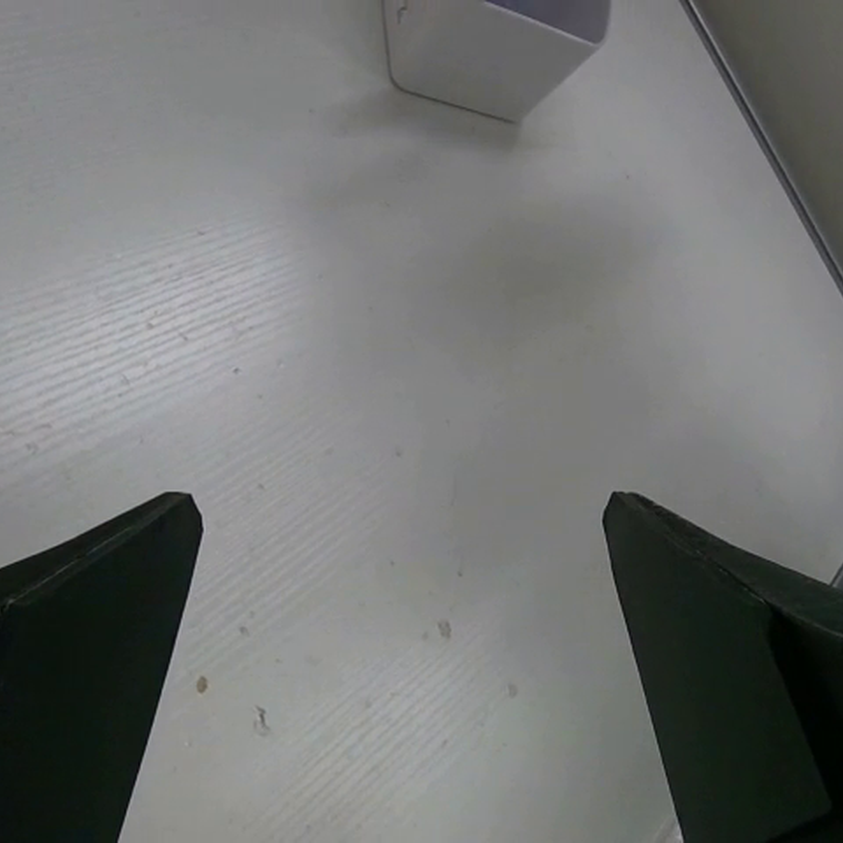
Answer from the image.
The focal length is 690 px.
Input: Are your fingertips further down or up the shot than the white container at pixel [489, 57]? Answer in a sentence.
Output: In the shot, the fingertips appear further down.
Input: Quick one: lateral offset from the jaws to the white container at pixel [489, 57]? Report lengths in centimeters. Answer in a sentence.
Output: In the left-right direction, the white container at pixel [489, 57] is displaced from the claw by 4.0 cm right.
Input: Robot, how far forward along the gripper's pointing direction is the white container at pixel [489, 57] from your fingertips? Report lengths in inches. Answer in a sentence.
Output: Projected onto the approach axis, the distance from the fingertips to the white container at pixel [489, 57] comes to 11.6 in.
